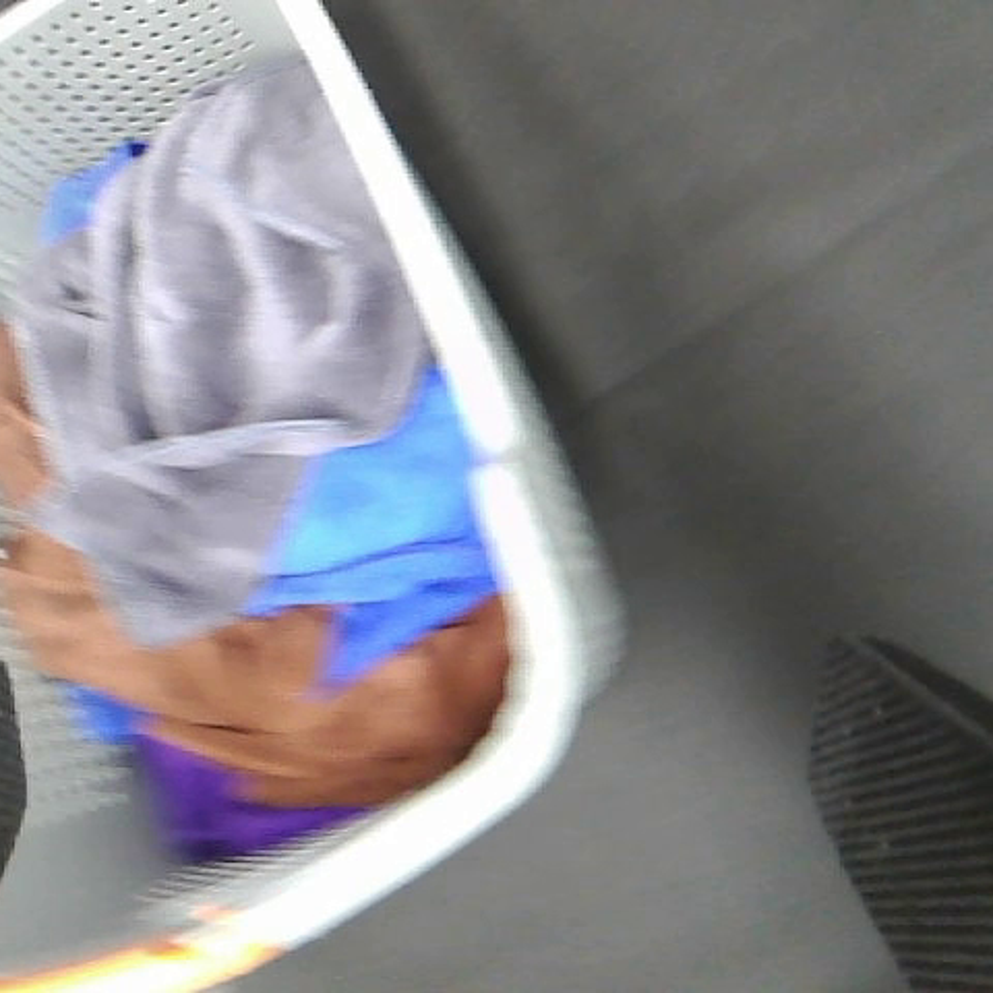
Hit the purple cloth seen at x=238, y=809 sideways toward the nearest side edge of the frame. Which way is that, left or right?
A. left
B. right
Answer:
A
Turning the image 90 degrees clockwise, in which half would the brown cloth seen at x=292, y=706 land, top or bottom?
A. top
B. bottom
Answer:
A
